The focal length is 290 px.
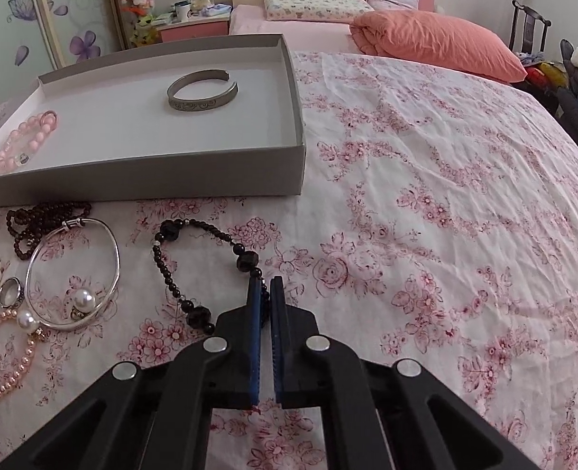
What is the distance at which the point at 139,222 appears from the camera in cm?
15.1

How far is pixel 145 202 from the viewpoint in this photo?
15.9cm

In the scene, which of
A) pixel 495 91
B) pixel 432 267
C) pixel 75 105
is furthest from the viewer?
pixel 495 91

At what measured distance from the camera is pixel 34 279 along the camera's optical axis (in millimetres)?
122

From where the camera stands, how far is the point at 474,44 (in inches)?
30.80

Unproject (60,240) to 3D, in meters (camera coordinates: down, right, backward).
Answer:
(0.006, -0.140, -0.141)

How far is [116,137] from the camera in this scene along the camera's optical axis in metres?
0.196

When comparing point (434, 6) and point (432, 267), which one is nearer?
point (432, 267)

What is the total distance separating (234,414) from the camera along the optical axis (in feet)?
0.325

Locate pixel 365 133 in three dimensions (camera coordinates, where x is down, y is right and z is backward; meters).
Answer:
(-0.075, 0.059, -0.205)

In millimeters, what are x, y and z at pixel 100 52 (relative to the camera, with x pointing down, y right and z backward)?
(-1192, -1233, -1349)

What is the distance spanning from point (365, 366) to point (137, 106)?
0.267m

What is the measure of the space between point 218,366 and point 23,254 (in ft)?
0.527

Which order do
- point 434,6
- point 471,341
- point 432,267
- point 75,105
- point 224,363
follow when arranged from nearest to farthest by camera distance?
point 224,363
point 471,341
point 432,267
point 75,105
point 434,6

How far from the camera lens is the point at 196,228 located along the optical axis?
0.495ft

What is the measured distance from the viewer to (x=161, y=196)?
6.13 inches

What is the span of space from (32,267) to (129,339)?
8.8 cm

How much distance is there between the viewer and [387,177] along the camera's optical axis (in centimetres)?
17.9

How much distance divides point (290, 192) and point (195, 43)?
0.228m

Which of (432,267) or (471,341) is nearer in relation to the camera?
(471,341)

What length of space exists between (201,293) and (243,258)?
2.6 cm

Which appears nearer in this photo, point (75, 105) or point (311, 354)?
point (311, 354)

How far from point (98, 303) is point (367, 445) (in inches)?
5.28
